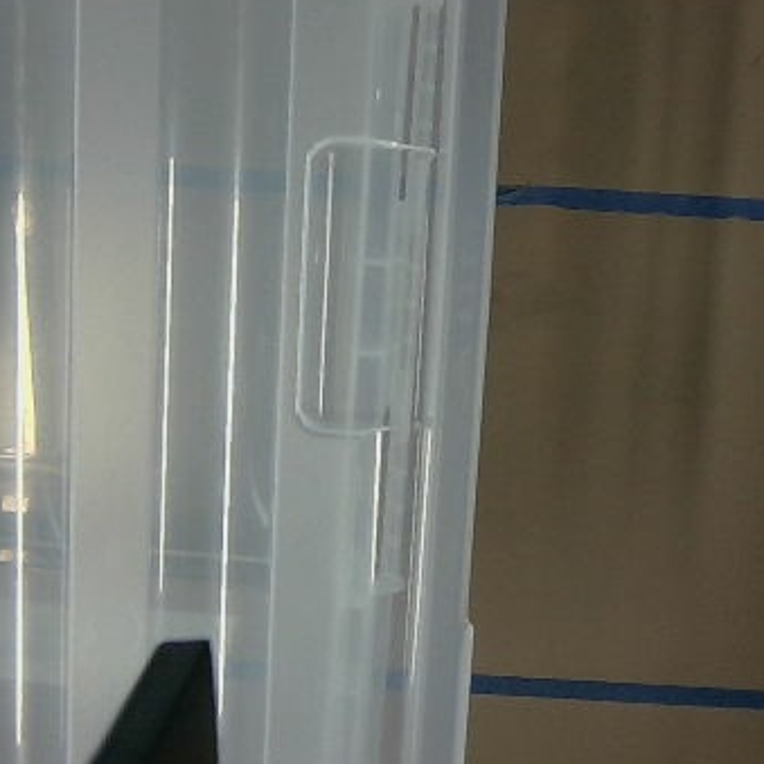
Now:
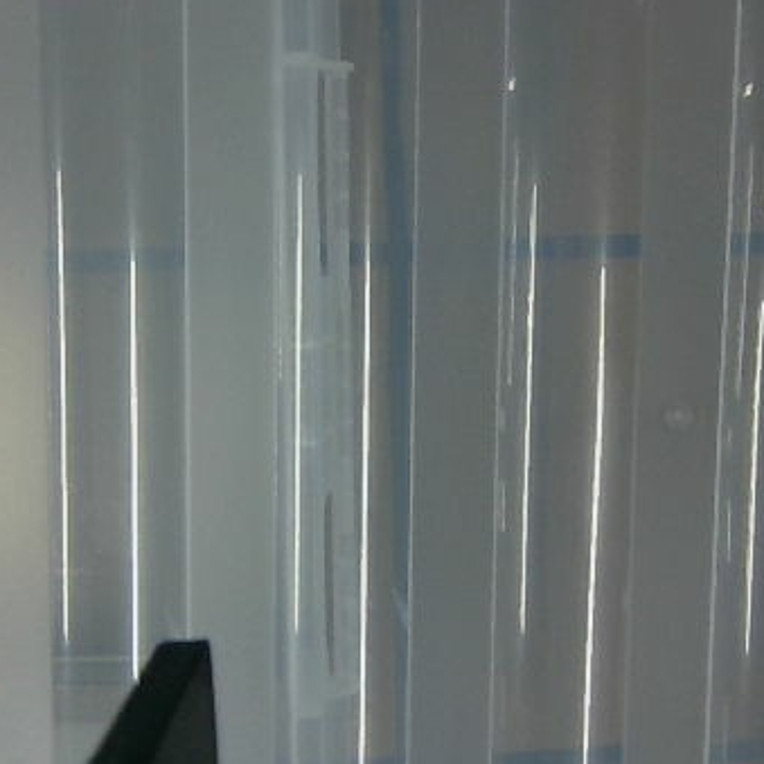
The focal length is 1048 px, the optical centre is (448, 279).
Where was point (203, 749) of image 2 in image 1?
on the gripper
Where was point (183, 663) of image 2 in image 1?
on the gripper
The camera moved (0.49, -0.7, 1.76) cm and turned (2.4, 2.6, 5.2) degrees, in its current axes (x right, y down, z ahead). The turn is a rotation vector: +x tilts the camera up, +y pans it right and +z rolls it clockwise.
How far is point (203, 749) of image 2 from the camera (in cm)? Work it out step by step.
Match in image 1: it moves with the camera, so can't triangulate
Depth ≈ 13.9 cm
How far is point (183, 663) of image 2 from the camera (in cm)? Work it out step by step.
Match in image 1: it moves with the camera, so can't triangulate
Depth ≈ 13.7 cm
